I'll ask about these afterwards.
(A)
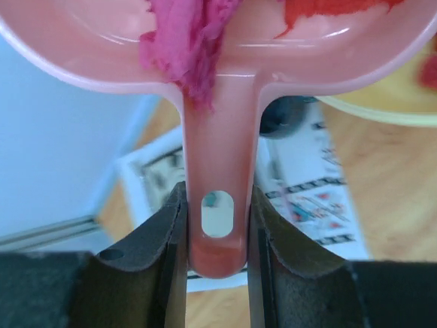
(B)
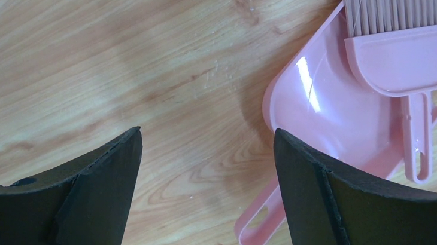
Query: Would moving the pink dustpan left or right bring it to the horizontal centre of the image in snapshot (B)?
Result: Left
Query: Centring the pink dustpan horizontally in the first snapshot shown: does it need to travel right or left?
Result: Right
